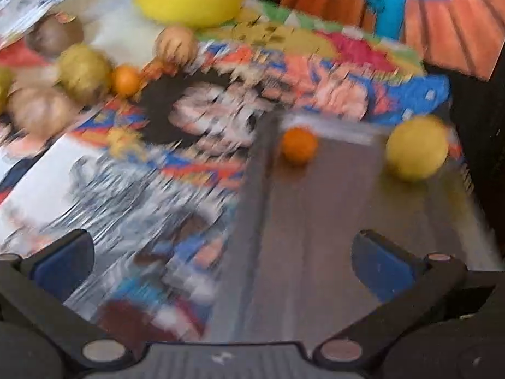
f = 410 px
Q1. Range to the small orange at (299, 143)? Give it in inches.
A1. Roughly 13.5 in from the viewpoint.

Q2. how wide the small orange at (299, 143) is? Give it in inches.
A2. 1.3 in or so.

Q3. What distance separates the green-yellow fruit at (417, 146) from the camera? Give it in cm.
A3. It's roughly 32.2 cm from the lens.

